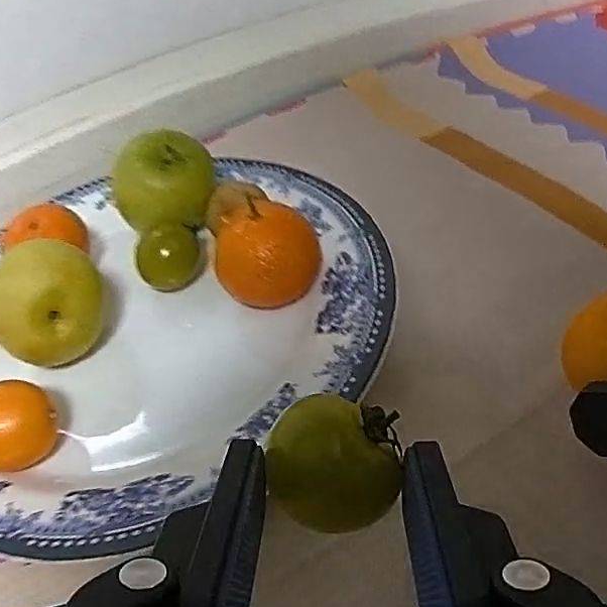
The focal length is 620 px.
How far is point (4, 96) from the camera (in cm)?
27.8
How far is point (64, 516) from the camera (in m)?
0.168
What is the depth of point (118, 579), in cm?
7.6
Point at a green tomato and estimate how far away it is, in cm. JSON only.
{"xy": [335, 461], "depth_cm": 11.4}
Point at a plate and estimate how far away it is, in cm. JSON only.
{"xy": [356, 262], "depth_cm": 23.8}
